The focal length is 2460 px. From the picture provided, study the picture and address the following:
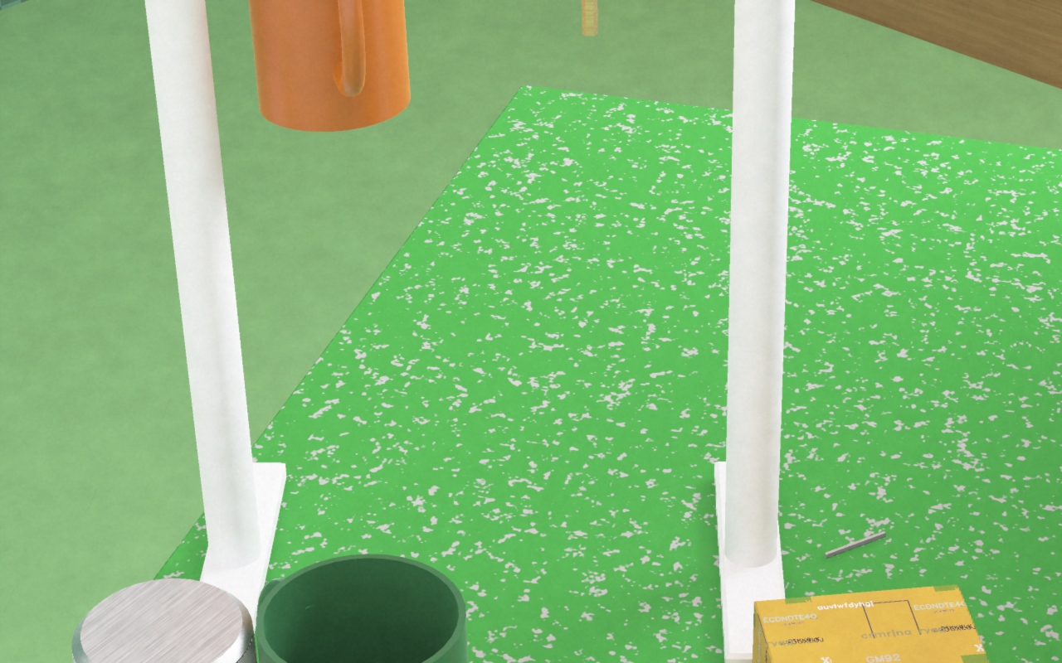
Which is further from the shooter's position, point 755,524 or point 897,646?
point 755,524

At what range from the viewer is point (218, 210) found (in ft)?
3.620

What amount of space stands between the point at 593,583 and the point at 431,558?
84 mm

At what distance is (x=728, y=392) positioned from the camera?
114.9 cm

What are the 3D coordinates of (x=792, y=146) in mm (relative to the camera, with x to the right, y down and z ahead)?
(170, -120, 1595)

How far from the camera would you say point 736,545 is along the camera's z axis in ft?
3.895

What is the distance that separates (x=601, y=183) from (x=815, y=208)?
137 millimetres

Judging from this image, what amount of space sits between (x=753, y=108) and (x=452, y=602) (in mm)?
249

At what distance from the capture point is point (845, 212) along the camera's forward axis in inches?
59.72

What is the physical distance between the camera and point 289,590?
1.026 metres

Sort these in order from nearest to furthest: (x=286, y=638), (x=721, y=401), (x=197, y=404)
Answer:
(x=286, y=638), (x=197, y=404), (x=721, y=401)

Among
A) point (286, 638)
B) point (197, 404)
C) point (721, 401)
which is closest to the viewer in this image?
point (286, 638)

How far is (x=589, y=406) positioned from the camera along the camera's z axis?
1.338 meters

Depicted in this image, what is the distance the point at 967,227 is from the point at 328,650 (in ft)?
1.965

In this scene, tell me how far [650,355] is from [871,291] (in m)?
0.147

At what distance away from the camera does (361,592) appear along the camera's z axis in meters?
1.045

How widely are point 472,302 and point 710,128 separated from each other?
26.6 centimetres

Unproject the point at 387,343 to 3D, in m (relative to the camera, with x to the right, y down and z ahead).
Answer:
(-0.082, 0.007, 1.399)

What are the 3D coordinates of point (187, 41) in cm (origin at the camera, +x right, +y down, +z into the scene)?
(-14.7, -12.5, 105.5)

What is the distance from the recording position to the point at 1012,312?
1.410 meters

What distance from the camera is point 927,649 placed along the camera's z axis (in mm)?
1076
